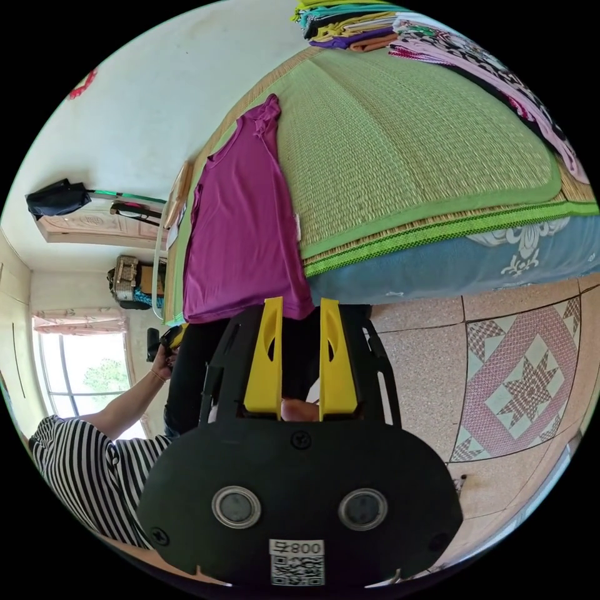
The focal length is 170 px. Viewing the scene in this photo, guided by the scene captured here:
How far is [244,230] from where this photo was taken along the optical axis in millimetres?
311

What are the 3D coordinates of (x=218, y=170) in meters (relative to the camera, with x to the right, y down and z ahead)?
(-0.309, -0.488, 0.487)

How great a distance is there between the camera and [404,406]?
62.9 cm

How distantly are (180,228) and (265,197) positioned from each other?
0.896m

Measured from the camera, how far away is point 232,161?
414mm

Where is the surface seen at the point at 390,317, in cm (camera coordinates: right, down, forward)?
(37.9, 5.9, 69.8)

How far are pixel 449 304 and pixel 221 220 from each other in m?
0.827

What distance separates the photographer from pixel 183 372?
405 mm

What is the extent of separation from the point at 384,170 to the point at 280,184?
0.166m

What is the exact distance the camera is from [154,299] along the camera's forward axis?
973 mm

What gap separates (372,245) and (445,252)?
72 mm

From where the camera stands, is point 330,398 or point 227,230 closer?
point 330,398

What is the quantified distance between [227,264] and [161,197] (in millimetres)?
1551

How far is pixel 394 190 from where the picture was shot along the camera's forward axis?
0.449ft

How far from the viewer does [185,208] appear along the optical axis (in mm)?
787

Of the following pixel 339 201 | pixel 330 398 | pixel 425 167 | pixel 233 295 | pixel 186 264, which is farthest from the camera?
pixel 186 264

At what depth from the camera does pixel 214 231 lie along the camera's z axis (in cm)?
42.5

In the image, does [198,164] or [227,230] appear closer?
[227,230]

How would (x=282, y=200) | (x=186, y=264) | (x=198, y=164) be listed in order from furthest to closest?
(x=198, y=164)
(x=186, y=264)
(x=282, y=200)

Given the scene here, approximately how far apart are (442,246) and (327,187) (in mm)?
152

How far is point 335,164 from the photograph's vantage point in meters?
0.185

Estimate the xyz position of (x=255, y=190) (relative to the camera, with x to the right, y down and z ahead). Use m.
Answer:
(-0.095, -0.226, 0.300)

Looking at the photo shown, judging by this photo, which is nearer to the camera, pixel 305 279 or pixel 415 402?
pixel 305 279
